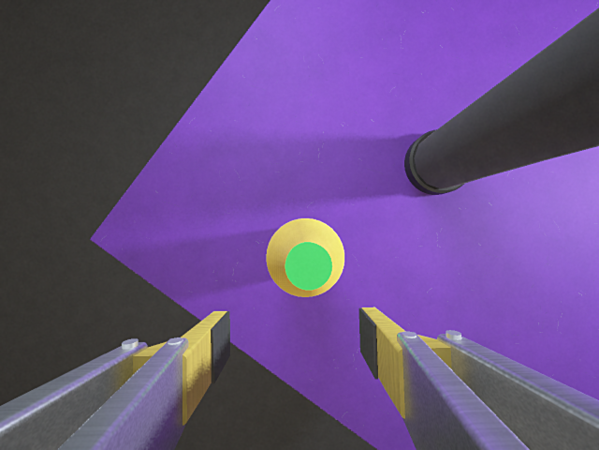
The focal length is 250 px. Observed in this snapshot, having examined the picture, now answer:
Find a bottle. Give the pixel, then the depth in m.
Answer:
(305, 257), 0.159 m

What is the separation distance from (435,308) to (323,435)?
1.157 metres

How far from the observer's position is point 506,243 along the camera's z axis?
0.364m

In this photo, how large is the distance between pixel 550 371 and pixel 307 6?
2.088 feet

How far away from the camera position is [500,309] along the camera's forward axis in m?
0.360

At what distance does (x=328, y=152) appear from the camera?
366mm

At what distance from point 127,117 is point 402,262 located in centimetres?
139.8

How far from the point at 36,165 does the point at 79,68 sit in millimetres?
503

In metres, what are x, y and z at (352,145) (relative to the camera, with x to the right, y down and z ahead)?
(0.077, -0.116, 0.367)

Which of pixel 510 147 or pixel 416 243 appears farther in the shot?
pixel 416 243

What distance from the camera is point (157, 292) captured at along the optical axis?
45.91 inches

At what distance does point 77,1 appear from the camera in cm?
121.8

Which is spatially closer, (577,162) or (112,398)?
(112,398)

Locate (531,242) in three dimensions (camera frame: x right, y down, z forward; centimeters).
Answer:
(33.6, 2.5, 36.4)

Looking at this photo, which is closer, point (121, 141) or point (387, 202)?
point (387, 202)

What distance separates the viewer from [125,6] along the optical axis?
1219 millimetres

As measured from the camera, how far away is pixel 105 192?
1182mm

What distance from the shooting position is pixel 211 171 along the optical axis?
1.192 ft
